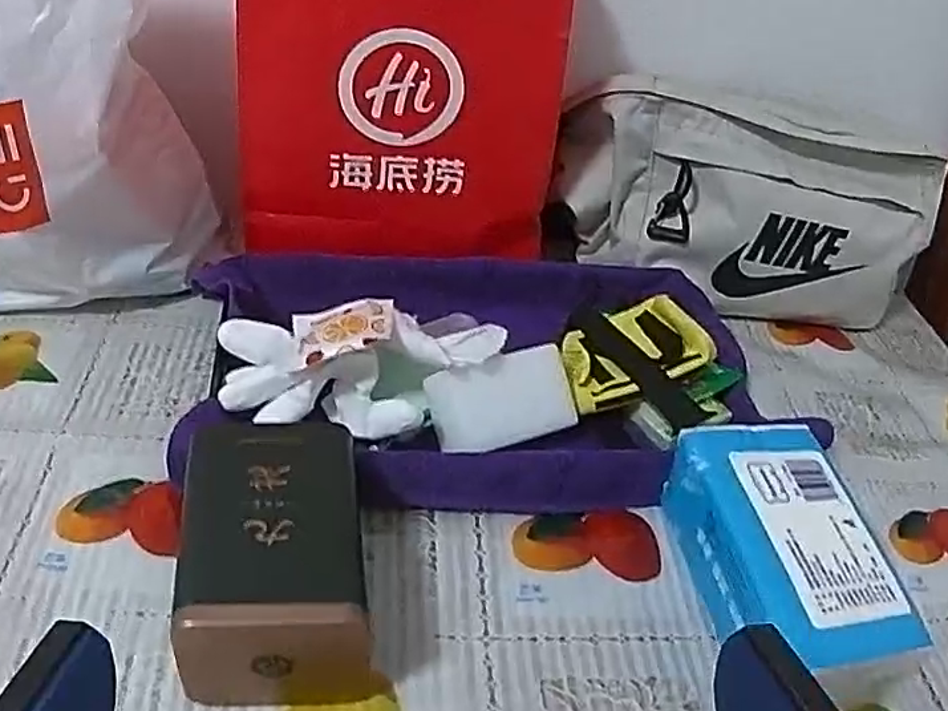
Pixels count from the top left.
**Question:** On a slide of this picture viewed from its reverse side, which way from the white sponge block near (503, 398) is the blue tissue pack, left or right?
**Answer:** left

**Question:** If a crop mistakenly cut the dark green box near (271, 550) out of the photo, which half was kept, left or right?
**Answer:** right

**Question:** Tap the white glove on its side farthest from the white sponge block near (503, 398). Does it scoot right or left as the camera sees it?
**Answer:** right

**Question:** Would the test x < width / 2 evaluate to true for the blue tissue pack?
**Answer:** no

